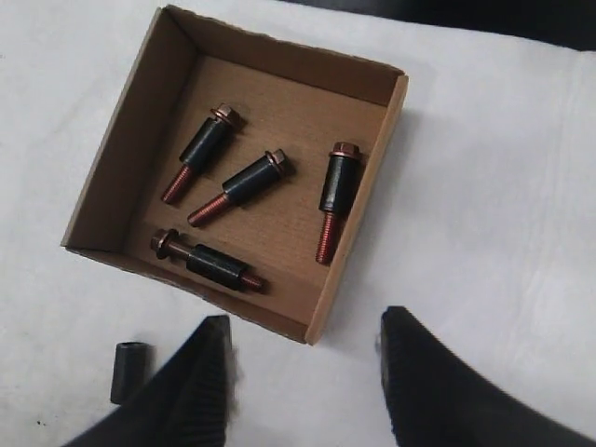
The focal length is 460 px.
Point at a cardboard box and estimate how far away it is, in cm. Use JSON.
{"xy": [122, 158], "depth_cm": 27.2}
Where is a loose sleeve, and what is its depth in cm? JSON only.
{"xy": [131, 372], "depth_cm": 27.9}
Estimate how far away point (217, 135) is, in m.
0.291
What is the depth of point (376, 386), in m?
0.270
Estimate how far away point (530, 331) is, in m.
0.264
